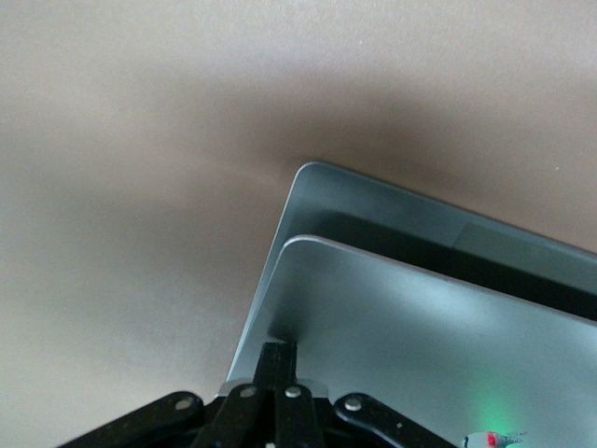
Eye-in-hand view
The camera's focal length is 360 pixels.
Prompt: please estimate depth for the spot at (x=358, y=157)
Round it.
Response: It's roughly 16 cm from the lens.

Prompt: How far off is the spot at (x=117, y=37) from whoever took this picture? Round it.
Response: Somewhere near 14 cm.

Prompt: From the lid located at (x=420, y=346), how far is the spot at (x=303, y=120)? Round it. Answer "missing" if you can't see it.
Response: approx 12 cm

